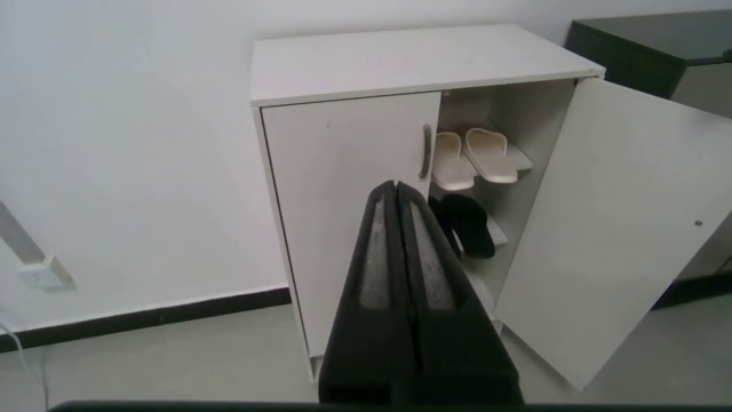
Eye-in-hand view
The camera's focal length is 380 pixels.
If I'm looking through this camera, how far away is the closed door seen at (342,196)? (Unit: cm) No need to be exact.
55

